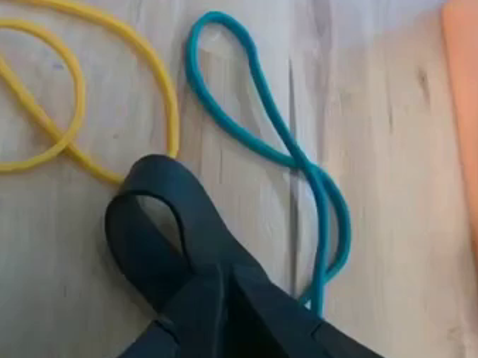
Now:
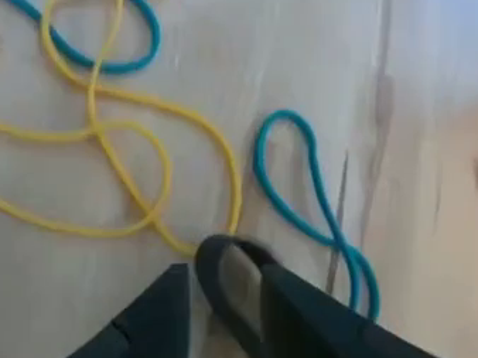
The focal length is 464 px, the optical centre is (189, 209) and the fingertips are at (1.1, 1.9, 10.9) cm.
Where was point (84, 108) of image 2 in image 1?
out of view
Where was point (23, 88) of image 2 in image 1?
out of view
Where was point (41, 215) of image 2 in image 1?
out of view
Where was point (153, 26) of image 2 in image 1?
out of view
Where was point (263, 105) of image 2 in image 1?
[189, 7]
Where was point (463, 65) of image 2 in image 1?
out of view
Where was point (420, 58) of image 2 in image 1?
out of view
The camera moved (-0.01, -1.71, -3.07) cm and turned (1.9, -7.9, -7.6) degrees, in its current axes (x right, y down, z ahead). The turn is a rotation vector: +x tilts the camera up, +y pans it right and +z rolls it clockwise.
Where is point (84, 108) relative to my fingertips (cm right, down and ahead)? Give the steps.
Match in image 1: out of view, so can't triangulate
Estimated depth: about 14.2 cm
Right of the camera = (x - centre x) * depth / focal length = (84 - 189) * 14.2 / 464 = -3.2 cm
Down from the camera = (y - centre y) * depth / focal length = (108 - 209) * 14.2 / 464 = -3.1 cm
From the fingertips = (right, down, depth) - fingertips = (-3.2, -3.1, 14.2) - (1.1, 1.9, 10.9) = (-4.3, -5.0, 3.3) cm
Between the fingers? no
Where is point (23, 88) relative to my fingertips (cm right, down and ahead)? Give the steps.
Match in image 1: out of view, so can't triangulate
Estimated depth: about 13.5 cm
Right of the camera = (x - centre x) * depth / focal length = (23 - 189) * 13.5 / 464 = -4.8 cm
Down from the camera = (y - centre y) * depth / focal length = (88 - 209) * 13.5 / 464 = -3.5 cm
From the fingertips = (right, down, depth) - fingertips = (-4.8, -3.5, 13.5) - (1.1, 1.9, 10.9) = (-5.9, -5.4, 2.6) cm
Between the fingers? no
